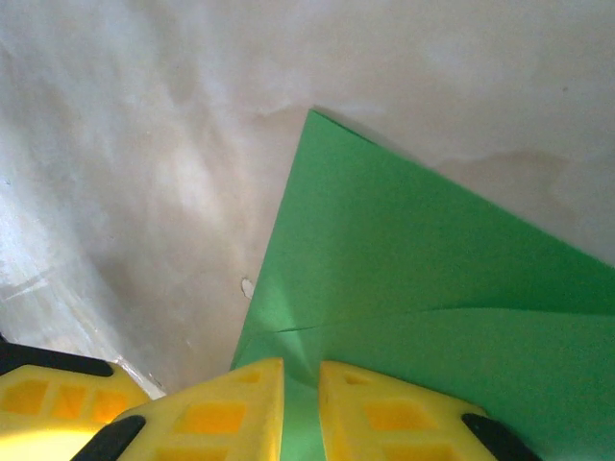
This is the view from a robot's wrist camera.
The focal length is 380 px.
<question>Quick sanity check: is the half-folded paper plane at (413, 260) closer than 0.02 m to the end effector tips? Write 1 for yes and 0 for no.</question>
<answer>0</answer>
